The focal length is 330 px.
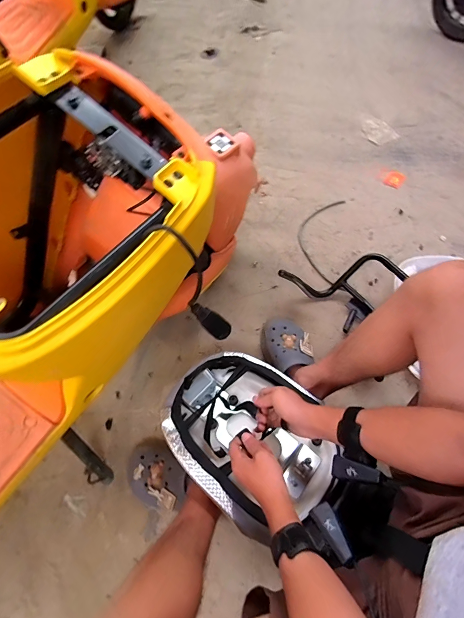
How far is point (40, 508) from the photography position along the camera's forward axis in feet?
2.351

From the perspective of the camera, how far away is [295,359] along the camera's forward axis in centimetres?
76.0

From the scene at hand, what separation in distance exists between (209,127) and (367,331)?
42.92 inches

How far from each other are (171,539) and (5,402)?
0.350 metres

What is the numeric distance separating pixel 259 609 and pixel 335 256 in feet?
2.620

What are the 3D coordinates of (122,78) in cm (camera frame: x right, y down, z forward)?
(-12.3, -25.8, 37.4)

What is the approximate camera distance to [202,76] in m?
1.402

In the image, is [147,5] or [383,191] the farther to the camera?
[147,5]

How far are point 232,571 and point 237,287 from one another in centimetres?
63.6

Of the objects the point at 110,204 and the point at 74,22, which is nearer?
the point at 110,204

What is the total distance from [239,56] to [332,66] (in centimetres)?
41.4

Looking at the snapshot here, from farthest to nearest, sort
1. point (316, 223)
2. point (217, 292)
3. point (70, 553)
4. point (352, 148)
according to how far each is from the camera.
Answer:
1. point (352, 148)
2. point (316, 223)
3. point (217, 292)
4. point (70, 553)

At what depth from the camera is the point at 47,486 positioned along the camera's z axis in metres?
0.735

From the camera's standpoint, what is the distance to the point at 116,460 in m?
0.755

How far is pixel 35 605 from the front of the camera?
639 mm

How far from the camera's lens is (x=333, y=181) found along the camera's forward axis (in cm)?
108.5

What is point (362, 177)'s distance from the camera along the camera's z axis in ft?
3.577

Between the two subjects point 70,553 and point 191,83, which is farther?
point 191,83

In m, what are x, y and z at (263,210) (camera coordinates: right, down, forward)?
(0.098, -0.309, 1.049)

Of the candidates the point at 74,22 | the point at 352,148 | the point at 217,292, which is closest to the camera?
the point at 217,292

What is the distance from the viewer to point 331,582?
1.217 feet

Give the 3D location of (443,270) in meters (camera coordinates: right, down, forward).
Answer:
(0.280, -0.050, 0.441)

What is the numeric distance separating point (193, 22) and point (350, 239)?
4.487 feet
